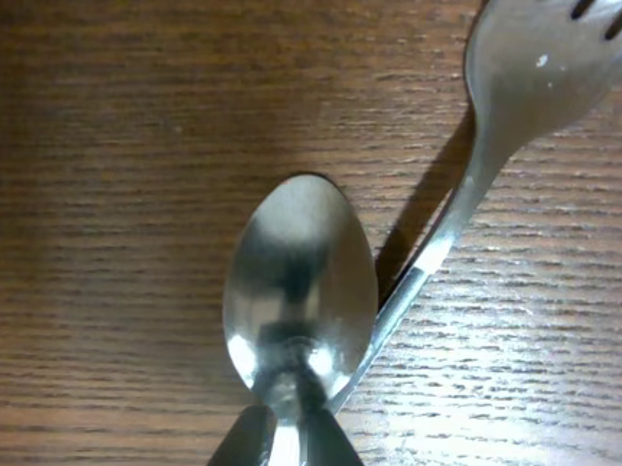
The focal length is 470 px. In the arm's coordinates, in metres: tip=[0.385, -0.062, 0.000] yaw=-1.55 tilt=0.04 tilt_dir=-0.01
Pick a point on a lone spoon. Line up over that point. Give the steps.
Lone spoon: pixel (302, 295)
Spot straight below the gripper: (282, 425)
Error right in the image ≈ 0.004 m
Error up in the image ≈ 0.029 m
Image right, in the arm's axes = (cos(yaw), sin(yaw)) = (cos(-1.55), sin(-1.55)) = (0.021, -1.000)
Image up, in the arm's axes = (-sin(yaw), cos(yaw)) = (1.000, 0.021)
Move = error right × image right + error up × image up = 0.004 × (0.021, -1.000) + 0.029 × (1.000, 0.021) = (0.029, -0.003) m
New position = tip + move = (0.385, -0.062) + (0.029, -0.003) = (0.414, -0.065) m
Length of the move = √(0.029² + (-0.003)²) = 0.029 m
Lined up before moving (within 0.02 m)? 0.029 ≥ 0.02, so no
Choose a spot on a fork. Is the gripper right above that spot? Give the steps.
Fork: pixel (534, 72)
Spot straight below the gripper: (282, 425)
Error right in the image ≈ 0.040 m
Error up in the image ≈ 0.067 m
Image right, in the arm's axes = (cos(yaw), sin(yaw)) = (cos(-1.55), sin(-1.55)) = (0.021, -1.000)
Image up, in the arm's axes = (-sin(yaw), cos(yaw)) = (1.000, 0.021)
Move = error right × image right + error up × image up = 0.040 × (0.021, -1.000) + 0.067 × (1.000, 0.021) = (0.068, -0.039) m
New position = tip + move = (0.385, -0.062) + (0.068, -0.039) = (0.453, -0.101) m
Length of the move = √(0.068² + (-0.039)²) = 0.078 m
Lined up (within 0.02 m)? 0.078 ≥ 0.02, so no
